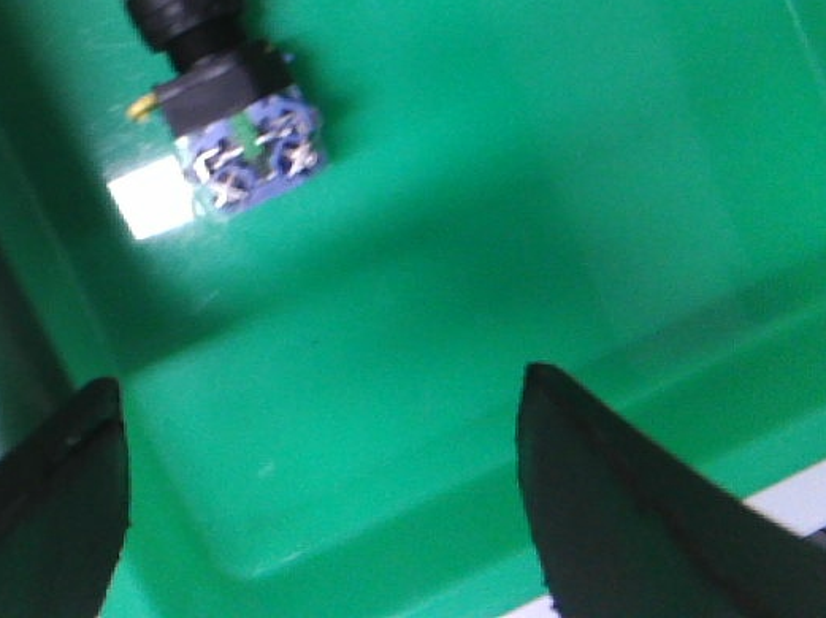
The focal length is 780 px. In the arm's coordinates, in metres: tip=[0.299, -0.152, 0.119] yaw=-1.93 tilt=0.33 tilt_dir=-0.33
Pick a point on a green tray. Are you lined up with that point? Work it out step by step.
Green tray: pixel (563, 59)
Spot straight below the gripper: (336, 320)
Error right in the image: about 0.066 m
Error up in the image: about 0.073 m
Image right, in the arm's axes = (cos(yaw), sin(yaw)) = (cos(-1.93), sin(-1.93)) = (-0.352, -0.936)
Image up, in the arm's axes = (-sin(yaw), cos(yaw)) = (0.936, -0.352)
Move = error right * image right + error up * image up = 0.066 * (-0.352, -0.936) + 0.073 * (0.936, -0.352) = (0.045, -0.087) m
New position = tip + move = (0.299, -0.152) + (0.045, -0.087) = (0.344, -0.239) m
Distance to move = sqrt(0.045^2 + (-0.087)^2) = 0.098 m
Lined up (within 0.02 m)? 0.098 >= 0.02, so no
